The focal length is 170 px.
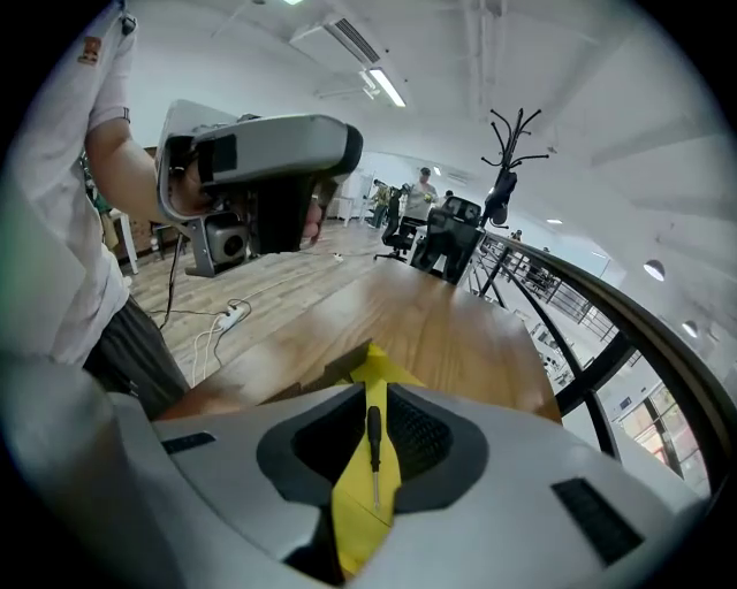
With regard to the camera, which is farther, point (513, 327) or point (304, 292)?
point (304, 292)

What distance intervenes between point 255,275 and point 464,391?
1.948 metres

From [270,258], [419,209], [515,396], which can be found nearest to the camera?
[515,396]

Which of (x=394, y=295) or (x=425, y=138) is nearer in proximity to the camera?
(x=394, y=295)

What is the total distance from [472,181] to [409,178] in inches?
68.32

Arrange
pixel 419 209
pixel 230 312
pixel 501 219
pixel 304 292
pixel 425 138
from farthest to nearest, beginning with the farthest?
1. pixel 425 138
2. pixel 419 209
3. pixel 304 292
4. pixel 230 312
5. pixel 501 219

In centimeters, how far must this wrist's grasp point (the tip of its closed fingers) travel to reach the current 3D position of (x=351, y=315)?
23.8

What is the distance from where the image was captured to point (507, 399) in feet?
0.822

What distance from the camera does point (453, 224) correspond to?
1.451 m

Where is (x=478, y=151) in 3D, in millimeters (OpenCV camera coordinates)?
(2589, -3491, 3024)

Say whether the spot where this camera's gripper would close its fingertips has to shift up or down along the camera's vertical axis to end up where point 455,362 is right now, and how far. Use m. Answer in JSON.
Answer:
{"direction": "down", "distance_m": 0.074}

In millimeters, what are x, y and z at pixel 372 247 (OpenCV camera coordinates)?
(53, -999, 3442)

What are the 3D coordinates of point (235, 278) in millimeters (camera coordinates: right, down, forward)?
(-1321, -180, 1462)

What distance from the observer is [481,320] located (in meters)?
0.471

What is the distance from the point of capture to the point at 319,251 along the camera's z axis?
2.571m

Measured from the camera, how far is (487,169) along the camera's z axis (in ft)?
10.576

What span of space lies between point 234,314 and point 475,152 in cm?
544.0

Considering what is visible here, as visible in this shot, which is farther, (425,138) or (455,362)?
(425,138)

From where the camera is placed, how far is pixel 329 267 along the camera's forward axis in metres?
2.254

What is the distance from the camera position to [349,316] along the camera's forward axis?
0.339 metres

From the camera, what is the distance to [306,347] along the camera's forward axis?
0.830 ft

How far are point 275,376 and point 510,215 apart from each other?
236.69 inches

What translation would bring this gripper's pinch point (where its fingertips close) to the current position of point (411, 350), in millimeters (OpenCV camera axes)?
(84, 45, 201)

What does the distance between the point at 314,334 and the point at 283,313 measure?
122.3 cm

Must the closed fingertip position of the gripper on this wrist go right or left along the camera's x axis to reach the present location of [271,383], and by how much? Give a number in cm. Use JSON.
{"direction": "left", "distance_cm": 11.8}

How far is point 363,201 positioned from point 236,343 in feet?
17.696

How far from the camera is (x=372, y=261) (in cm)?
286.5
